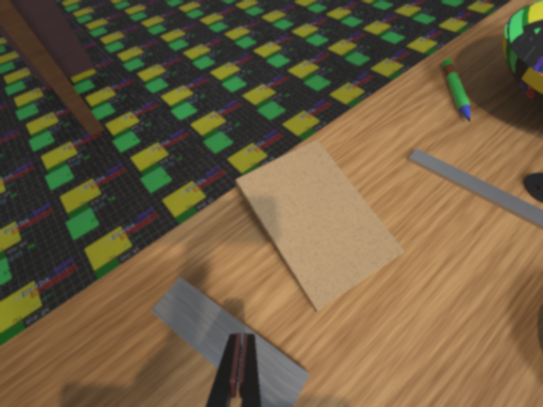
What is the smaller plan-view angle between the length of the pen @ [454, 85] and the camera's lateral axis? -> 82 degrees.
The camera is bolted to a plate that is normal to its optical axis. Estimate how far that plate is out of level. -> 34 degrees.
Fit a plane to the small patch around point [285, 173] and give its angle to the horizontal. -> 13 degrees.
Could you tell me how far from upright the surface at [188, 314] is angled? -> 90 degrees.
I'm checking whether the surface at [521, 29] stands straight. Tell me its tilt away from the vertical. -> 38 degrees.
